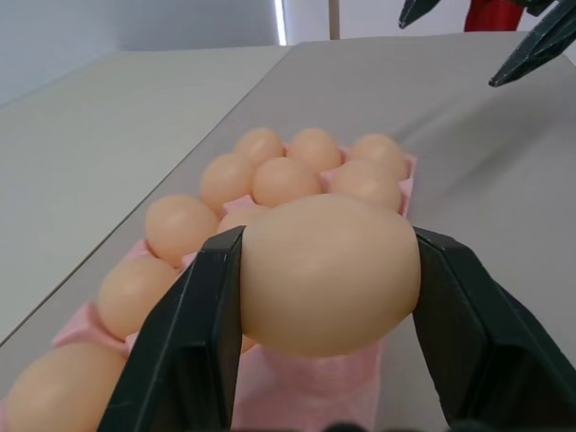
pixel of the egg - (328, 273)
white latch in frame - NO
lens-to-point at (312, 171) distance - 9.2 inches
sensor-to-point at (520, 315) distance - 2.6 inches
